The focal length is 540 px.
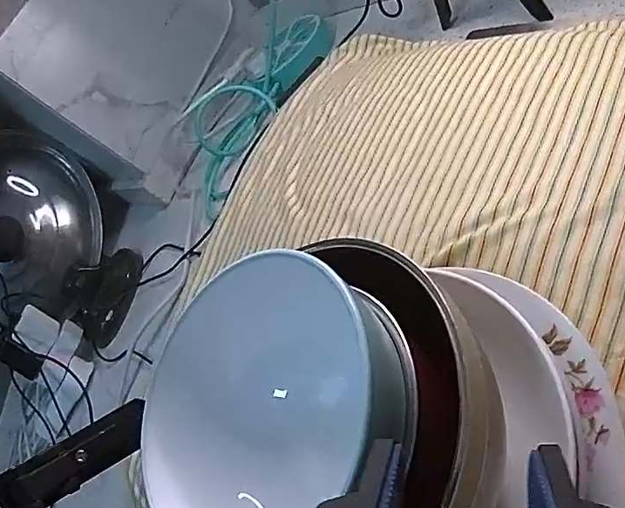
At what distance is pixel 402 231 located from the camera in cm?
32.5

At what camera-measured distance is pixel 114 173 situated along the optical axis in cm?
74.0

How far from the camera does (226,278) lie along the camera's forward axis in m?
0.192

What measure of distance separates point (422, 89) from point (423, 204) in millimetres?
118

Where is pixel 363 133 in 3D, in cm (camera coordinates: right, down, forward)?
(3.6, -9.3, 41.1)

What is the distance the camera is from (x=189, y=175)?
27.52 inches

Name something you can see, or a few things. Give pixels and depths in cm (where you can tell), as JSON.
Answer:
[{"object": "cream red-lined bowl", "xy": [471, 416]}, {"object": "pale blue ceramic bowl", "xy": [257, 416], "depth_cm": 16.7}]

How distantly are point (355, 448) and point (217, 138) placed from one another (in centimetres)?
61.8

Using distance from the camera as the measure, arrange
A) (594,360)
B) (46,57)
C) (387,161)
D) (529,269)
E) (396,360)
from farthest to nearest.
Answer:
(46,57) → (387,161) → (529,269) → (594,360) → (396,360)

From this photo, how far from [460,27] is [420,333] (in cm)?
40.3

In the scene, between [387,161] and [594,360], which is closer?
[594,360]

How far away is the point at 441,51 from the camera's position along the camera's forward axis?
0.410 metres

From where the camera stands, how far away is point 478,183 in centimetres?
30.4

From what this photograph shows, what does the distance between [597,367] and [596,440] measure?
3.0 centimetres

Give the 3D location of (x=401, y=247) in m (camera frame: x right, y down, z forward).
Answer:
(0.053, -0.004, 0.320)

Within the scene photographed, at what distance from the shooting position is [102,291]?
0.700m

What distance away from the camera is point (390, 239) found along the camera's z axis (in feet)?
1.081

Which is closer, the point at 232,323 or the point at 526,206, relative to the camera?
the point at 232,323
